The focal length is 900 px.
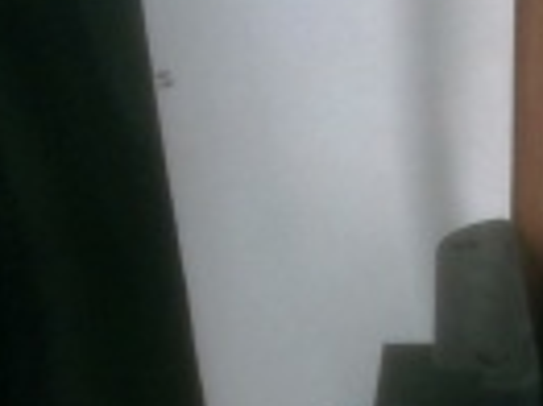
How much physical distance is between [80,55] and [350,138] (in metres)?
0.085

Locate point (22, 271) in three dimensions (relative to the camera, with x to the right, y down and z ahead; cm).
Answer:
(-5.2, 1.5, 20.9)

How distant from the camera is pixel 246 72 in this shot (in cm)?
15.4

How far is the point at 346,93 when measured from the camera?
0.495 feet

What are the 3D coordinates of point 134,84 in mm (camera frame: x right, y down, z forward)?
(-22, -20, 164)

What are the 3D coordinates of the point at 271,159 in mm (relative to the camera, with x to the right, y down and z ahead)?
(1, -7, 152)

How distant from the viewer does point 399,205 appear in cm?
14.7

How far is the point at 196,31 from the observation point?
0.514 feet

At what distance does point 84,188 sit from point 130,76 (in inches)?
1.95

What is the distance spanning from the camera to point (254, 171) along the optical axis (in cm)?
15.3

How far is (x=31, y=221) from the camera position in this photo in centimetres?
20.9

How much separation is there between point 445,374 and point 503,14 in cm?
9.1

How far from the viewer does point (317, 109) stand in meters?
0.152

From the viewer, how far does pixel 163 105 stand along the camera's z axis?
6.17 inches

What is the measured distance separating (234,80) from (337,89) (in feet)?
0.057

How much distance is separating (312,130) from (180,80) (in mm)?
24

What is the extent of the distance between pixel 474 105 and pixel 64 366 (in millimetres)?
110

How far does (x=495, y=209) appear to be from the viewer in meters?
0.144
